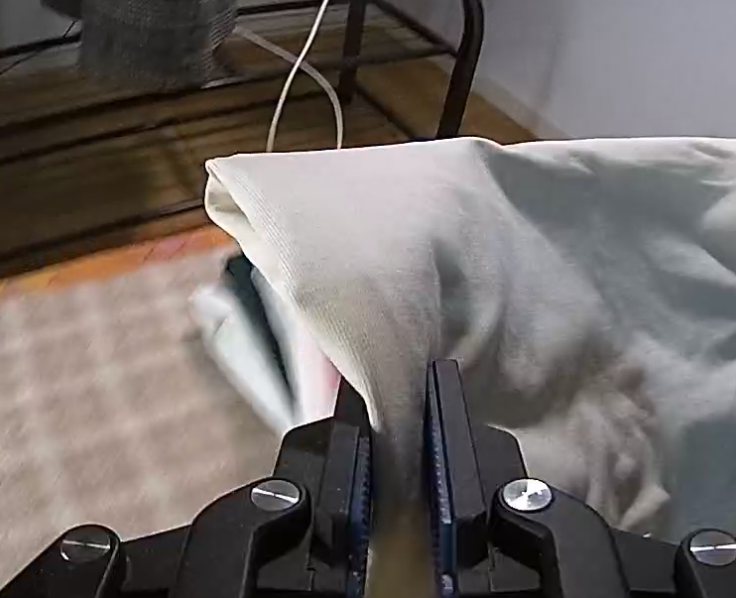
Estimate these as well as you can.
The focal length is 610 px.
Work out how far point (86, 11) is from the camera's viewpoint.
Answer:
48.6 centimetres
How far is point (224, 573) away from point (86, 11)?
Answer:
57.3 centimetres
Is point (604, 125) out past 77 centimetres from the camera?
Answer:
Yes
